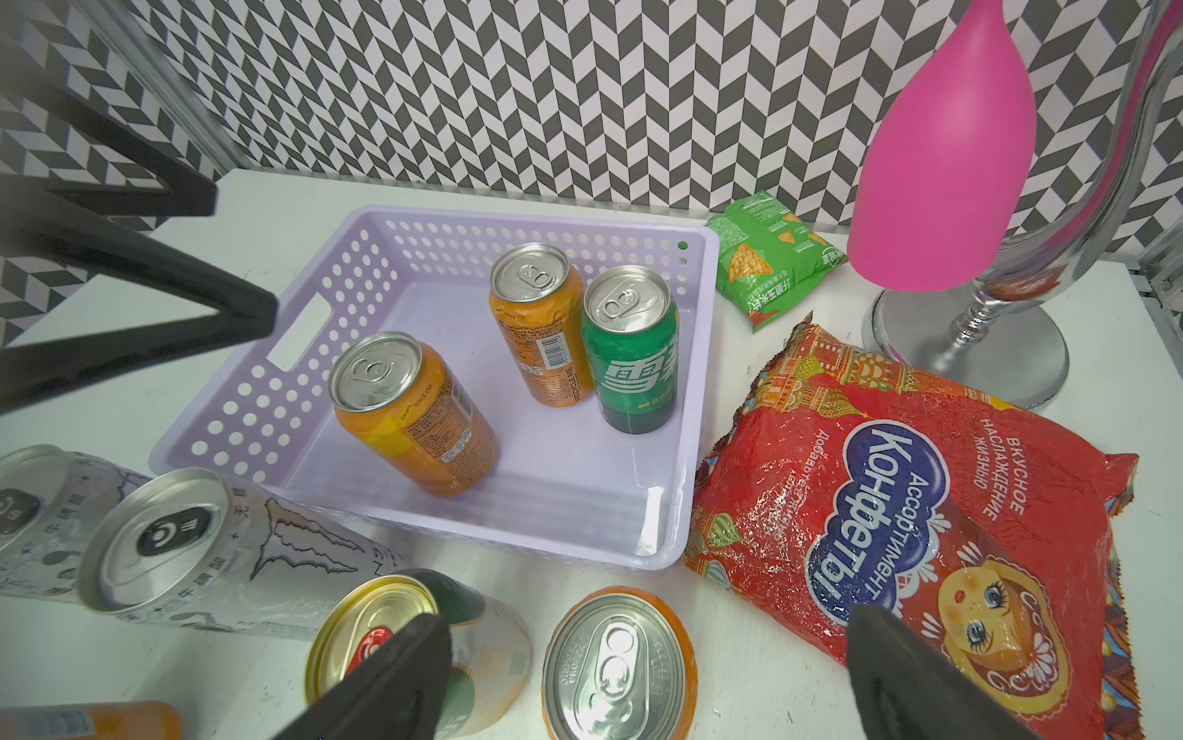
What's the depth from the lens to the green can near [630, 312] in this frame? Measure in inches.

Roughly 10.0in.

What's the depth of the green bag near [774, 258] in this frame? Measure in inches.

Roughly 15.5in.

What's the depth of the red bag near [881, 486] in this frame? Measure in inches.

Roughly 10.2in.

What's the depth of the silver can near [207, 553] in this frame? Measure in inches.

Roughly 6.4in.

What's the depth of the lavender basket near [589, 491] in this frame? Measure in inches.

Roughly 12.3in.

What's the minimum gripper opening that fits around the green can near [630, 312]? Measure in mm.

Roughly 60mm.

